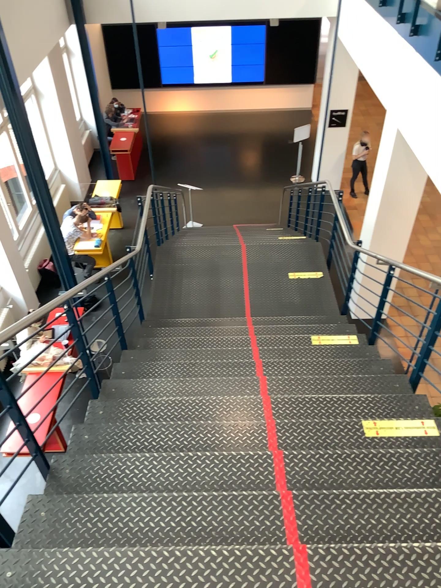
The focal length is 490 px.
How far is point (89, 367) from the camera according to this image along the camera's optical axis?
3.28m

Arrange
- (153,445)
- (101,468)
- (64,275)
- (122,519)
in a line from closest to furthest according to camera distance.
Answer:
(122,519) < (101,468) < (153,445) < (64,275)

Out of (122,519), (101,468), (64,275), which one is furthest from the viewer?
(64,275)

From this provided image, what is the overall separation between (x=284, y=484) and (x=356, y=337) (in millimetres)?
2286

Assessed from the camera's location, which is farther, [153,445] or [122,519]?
[153,445]

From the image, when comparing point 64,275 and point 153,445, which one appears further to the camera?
point 64,275

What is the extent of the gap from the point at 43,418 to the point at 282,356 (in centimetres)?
214

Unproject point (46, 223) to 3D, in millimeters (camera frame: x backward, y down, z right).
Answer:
(-2758, -368, -984)

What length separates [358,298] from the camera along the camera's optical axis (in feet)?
15.2

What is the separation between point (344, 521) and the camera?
6.52 ft

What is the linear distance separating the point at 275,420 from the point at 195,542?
1156 mm

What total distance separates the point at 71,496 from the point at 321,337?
2.73m

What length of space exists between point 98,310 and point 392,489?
2.29 meters

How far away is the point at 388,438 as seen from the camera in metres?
2.65

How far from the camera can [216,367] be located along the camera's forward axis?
3.78 meters

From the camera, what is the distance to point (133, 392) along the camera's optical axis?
3330 mm

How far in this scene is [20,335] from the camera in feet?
7.11

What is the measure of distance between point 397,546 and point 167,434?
1322 millimetres

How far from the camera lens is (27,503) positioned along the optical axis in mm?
2102

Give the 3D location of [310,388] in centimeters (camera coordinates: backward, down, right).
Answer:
(-333, 69, 62)

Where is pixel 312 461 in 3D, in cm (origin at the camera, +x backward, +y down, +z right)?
(-244, 87, 47)

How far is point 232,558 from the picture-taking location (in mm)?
1761
